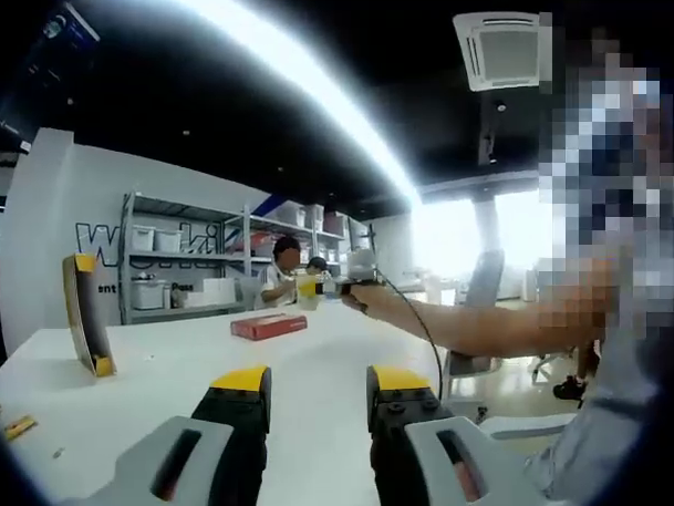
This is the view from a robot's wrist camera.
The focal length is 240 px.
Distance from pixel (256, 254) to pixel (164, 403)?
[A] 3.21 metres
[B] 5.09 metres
[A]
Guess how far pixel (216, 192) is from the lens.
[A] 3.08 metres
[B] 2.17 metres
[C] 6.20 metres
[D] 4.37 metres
[A]
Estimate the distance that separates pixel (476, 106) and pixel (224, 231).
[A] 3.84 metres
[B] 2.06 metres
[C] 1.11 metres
[A]
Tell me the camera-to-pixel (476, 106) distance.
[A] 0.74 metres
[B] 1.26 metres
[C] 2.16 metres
[C]
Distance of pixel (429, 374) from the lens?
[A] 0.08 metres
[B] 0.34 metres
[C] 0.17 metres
[B]
